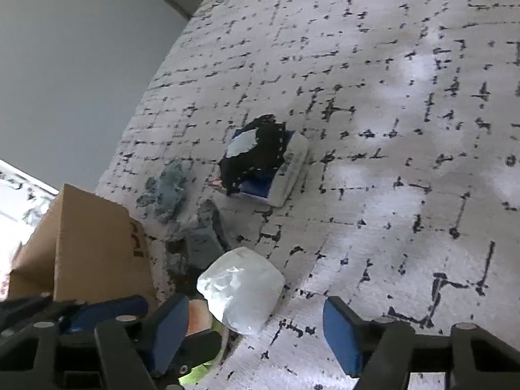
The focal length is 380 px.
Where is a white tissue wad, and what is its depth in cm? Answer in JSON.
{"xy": [240, 288], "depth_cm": 20.8}
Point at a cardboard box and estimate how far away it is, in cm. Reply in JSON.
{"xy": [87, 251], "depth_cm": 29.5}
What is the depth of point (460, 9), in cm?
21.0
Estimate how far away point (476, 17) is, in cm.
19.9
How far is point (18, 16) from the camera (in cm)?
105.3
